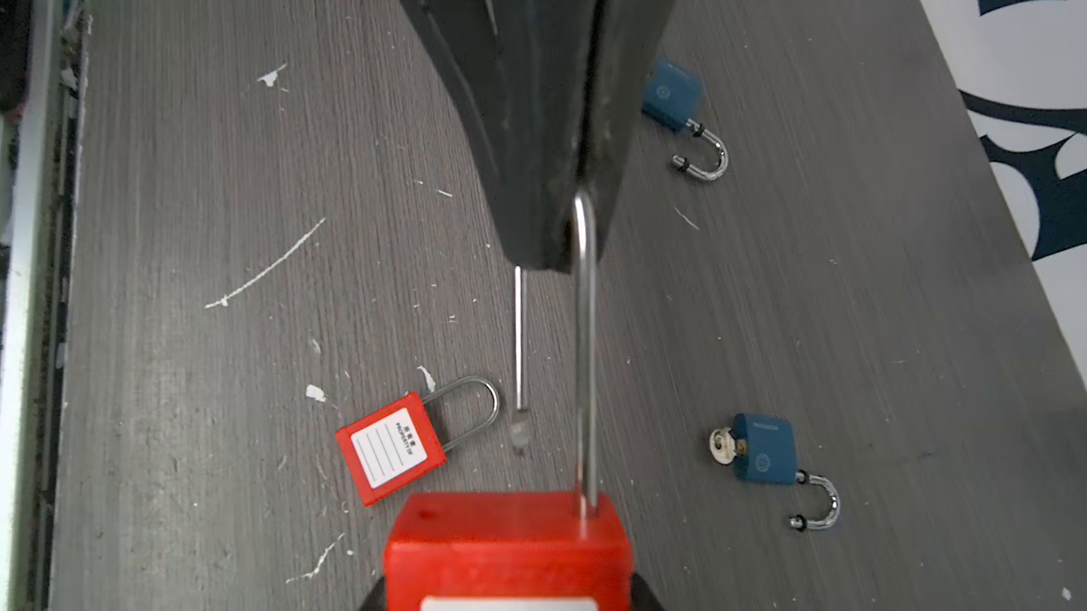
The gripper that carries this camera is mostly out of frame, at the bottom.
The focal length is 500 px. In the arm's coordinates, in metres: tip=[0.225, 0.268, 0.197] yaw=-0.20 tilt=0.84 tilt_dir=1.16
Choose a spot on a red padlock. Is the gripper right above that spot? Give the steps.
Red padlock: at (507, 603)
Spot straight below the gripper: (505, 595)
Gap right in the image ≈ -0.003 m
Gap up in the image ≈ 0.001 m
Image right, in the arm's axes = (cos(yaw), sin(yaw)) = (cos(-0.20), sin(-0.20)) = (0.980, -0.199)
Image up, in the arm's axes = (-sin(yaw), cos(yaw)) = (0.199, 0.980)
Move = gap right × image right + gap up × image up = -0.003 × (0.980, -0.199) + 0.001 × (0.199, 0.980) = (-0.003, 0.002) m
Goal = tip + move = (0.225, 0.268) + (-0.003, 0.002) = (0.222, 0.270) m
Distance to move = √((-0.003)² + 0.002²) = 0.004 m
Lined up (within 0.02 m)? 0.004 < 0.02, so yes
